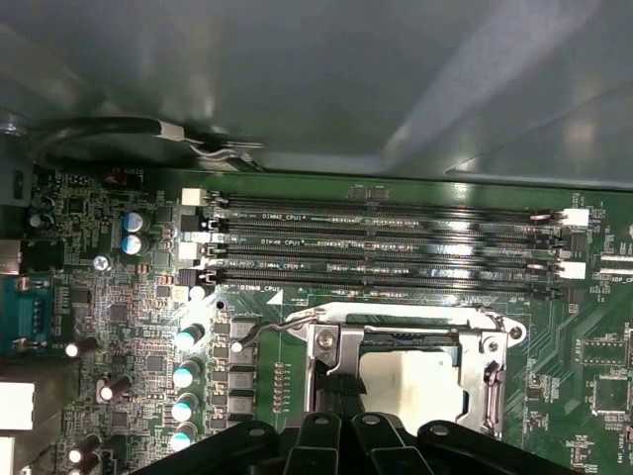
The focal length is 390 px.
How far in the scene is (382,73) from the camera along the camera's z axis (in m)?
0.075

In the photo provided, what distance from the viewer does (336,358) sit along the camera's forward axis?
0.162 metres

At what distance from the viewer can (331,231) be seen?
0.546 ft

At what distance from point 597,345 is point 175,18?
201 millimetres

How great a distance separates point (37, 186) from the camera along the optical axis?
0.541 ft

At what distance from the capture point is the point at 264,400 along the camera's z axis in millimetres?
169

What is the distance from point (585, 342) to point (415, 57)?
0.164m

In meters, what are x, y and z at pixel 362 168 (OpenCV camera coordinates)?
(0.020, -0.031, 0.164)

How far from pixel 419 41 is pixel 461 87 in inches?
0.77

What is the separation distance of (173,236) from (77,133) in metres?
0.067

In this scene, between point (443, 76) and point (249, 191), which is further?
point (249, 191)

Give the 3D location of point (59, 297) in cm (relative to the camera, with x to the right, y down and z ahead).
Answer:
(-10.9, 2.3, 16.6)

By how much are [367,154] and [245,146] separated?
1.81 inches

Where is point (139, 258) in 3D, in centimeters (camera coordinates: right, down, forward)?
(-7.5, 0.7, 16.7)

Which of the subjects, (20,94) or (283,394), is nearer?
(20,94)

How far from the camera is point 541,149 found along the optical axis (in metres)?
0.115

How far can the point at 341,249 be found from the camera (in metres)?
0.167

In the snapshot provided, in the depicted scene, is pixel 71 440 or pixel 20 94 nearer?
pixel 20 94

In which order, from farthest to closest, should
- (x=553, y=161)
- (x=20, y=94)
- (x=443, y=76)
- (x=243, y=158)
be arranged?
(x=243, y=158)
(x=553, y=161)
(x=20, y=94)
(x=443, y=76)

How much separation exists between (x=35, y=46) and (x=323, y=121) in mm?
66

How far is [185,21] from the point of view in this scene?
6.2 centimetres

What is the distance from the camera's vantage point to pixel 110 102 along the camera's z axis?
0.102 meters

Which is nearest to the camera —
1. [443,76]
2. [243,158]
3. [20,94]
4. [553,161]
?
[443,76]
